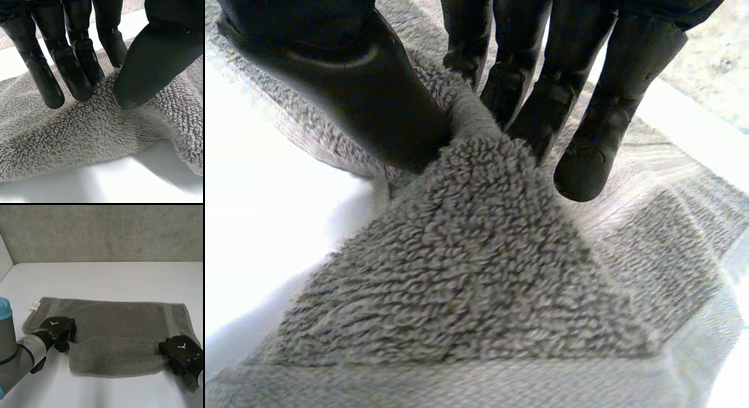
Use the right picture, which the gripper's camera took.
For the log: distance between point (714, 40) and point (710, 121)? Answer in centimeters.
14.7 cm
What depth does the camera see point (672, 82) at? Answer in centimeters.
63.2 cm
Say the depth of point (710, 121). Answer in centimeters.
55.6 cm
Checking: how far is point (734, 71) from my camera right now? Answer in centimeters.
57.0 cm
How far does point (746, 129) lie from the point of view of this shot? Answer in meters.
0.579 m
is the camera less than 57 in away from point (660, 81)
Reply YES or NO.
YES
